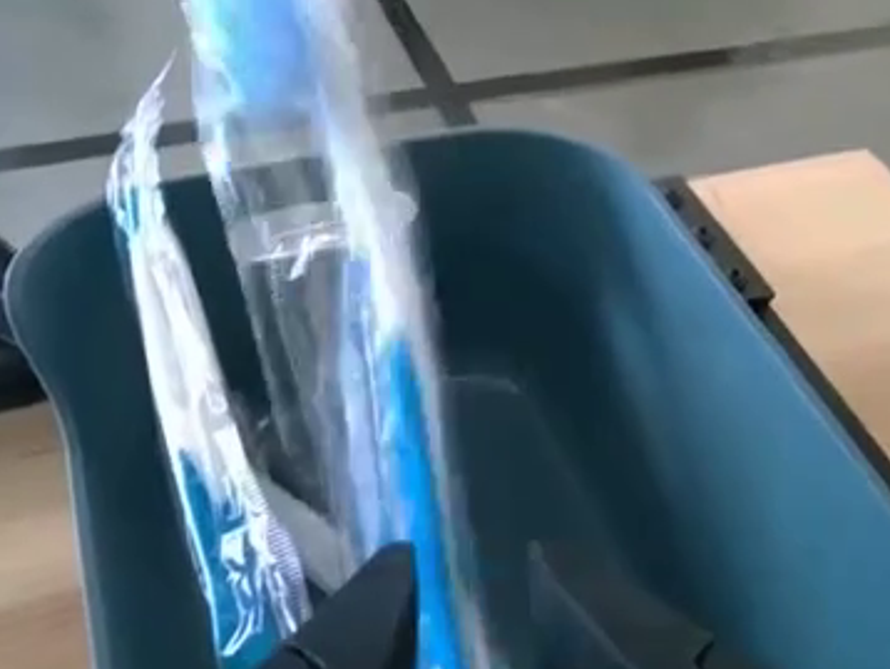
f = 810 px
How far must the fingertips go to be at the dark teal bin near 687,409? It measures 9.8 cm.
